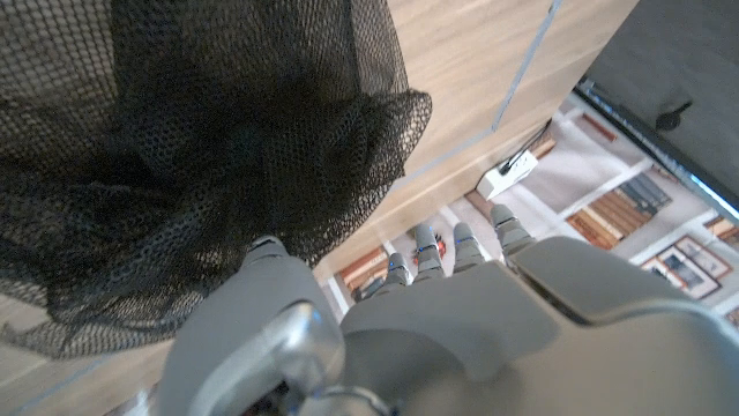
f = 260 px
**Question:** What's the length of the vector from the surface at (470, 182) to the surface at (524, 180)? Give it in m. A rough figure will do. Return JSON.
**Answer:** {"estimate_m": 0.19}

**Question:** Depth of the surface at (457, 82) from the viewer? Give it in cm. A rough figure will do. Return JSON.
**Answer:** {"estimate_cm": 32}

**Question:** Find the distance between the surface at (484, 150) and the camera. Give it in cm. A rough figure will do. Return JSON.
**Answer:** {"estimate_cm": 55}

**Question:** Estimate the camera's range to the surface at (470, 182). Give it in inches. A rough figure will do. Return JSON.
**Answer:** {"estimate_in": 26}

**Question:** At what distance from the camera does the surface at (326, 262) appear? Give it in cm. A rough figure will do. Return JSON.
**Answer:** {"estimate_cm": 58}

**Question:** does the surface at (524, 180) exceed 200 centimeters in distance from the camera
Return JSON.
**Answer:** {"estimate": false}

